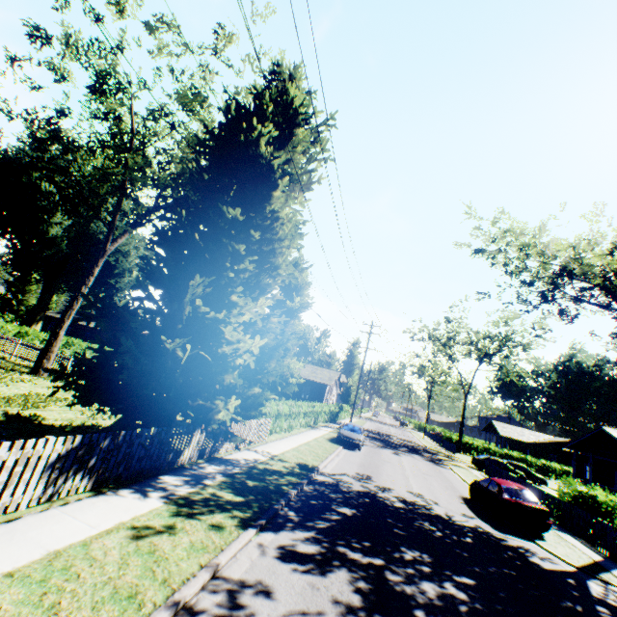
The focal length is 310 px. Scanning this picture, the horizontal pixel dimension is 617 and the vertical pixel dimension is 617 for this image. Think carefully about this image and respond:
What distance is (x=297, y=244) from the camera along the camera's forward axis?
12.3 m

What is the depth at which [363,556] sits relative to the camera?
739 centimetres

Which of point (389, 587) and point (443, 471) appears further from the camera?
point (443, 471)

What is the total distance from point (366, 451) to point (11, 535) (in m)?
22.3

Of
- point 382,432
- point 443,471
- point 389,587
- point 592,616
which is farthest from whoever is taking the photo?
point 382,432

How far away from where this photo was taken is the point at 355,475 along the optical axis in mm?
15133

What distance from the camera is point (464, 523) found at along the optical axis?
40.3 ft

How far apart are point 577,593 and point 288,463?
32.2ft

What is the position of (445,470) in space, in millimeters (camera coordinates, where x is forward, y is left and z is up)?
(25156, -11202, -13246)

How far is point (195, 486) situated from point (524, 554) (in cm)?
1126

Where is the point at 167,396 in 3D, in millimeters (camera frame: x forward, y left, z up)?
(8891, 4070, -2542)

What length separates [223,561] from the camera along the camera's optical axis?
5.61m

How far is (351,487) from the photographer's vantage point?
13.0m

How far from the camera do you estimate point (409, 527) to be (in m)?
10.1

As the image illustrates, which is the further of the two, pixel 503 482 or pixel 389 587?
pixel 503 482

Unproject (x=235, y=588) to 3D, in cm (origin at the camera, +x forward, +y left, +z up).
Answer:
(516, 122, -469)

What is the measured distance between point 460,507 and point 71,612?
15.8 m

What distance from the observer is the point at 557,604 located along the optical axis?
761 cm

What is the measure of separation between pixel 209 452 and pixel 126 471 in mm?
4061

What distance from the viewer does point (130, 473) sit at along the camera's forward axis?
7934 mm

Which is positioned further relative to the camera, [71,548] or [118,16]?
[118,16]

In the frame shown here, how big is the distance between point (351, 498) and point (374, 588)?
542cm

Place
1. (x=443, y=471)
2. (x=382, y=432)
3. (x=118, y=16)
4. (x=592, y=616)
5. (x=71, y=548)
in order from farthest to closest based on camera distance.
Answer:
1. (x=382, y=432)
2. (x=443, y=471)
3. (x=118, y=16)
4. (x=592, y=616)
5. (x=71, y=548)
